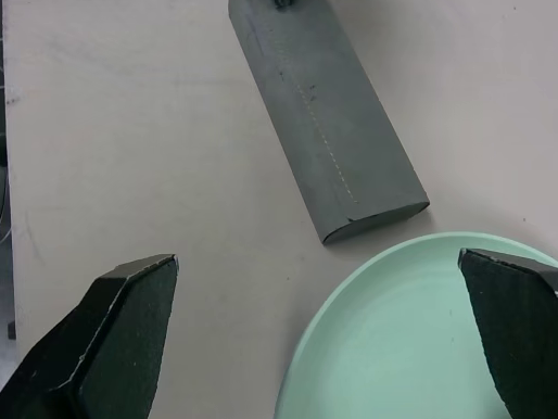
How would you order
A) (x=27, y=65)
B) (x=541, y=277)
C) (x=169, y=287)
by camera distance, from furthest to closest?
(x=27, y=65) → (x=169, y=287) → (x=541, y=277)

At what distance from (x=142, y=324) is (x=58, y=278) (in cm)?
11.5

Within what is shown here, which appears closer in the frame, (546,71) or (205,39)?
(205,39)

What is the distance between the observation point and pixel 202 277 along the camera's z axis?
0.606ft

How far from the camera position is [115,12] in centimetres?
22.5

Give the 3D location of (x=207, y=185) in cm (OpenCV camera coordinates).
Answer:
(-3.3, -1.1, 20.1)

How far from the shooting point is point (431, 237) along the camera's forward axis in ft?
0.596

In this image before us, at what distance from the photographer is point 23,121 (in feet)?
0.634

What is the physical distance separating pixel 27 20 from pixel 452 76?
233 millimetres

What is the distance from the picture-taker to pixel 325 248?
201 millimetres

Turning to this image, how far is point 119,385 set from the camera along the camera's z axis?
0.068 metres

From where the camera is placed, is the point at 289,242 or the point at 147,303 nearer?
the point at 147,303

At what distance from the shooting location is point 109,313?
6.8cm

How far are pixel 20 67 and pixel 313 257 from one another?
16.7cm

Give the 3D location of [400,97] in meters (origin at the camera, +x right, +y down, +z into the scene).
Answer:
(0.067, -0.063, 0.242)

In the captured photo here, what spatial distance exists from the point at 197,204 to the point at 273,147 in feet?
0.161

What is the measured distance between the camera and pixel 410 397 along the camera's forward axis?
0.588 ft

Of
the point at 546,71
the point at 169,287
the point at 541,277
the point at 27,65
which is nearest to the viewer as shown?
the point at 541,277

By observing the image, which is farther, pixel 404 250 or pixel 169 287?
pixel 404 250

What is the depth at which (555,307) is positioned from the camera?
0.071 metres

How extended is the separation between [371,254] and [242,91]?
10.6 centimetres

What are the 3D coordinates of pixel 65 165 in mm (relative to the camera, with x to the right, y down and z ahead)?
(-96, -20, 190)

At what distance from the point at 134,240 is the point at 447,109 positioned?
18.4 centimetres
